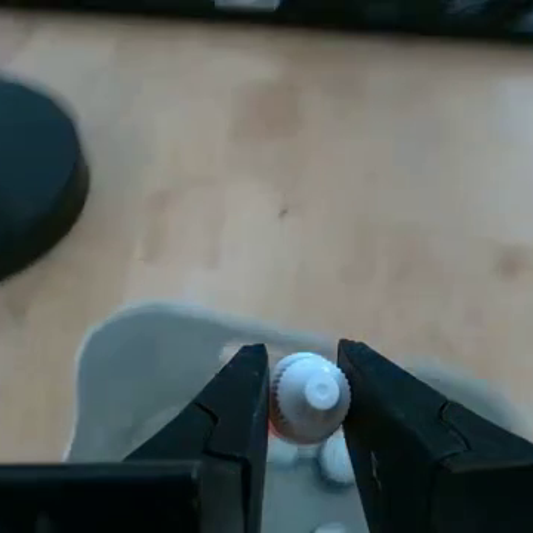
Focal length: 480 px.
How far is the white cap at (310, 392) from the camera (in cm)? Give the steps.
Physical span: about 1.7 cm
Edges: (310, 353), (310, 443)
Span in the image = 443 - 353 = 90 px
Distance = focal length * physical span / span in the image = 480 * 1.7 / 90 = 9.1 cm
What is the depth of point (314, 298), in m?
0.247
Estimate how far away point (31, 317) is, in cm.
23.4
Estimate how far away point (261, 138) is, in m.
0.311
